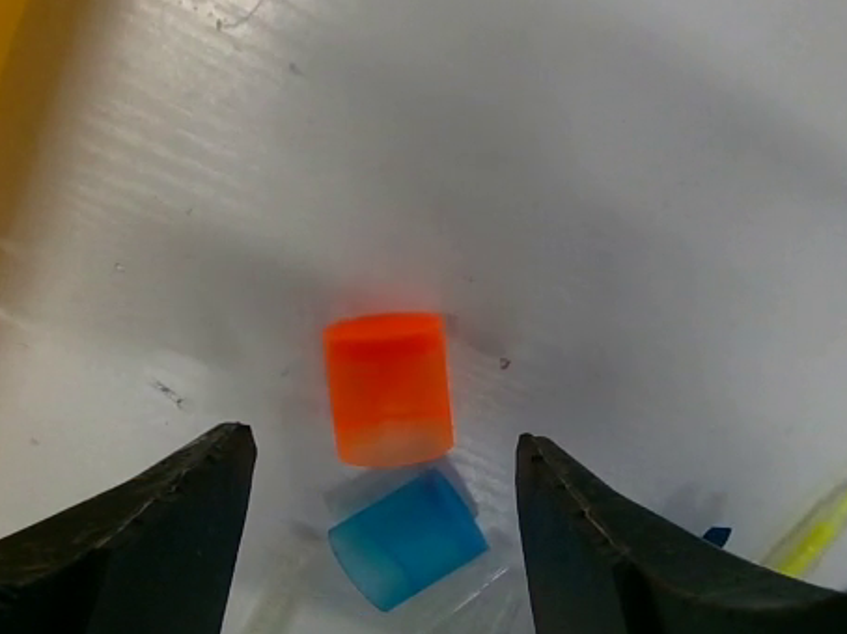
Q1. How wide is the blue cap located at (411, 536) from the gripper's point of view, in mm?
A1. 34

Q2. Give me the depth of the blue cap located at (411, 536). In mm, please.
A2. 177

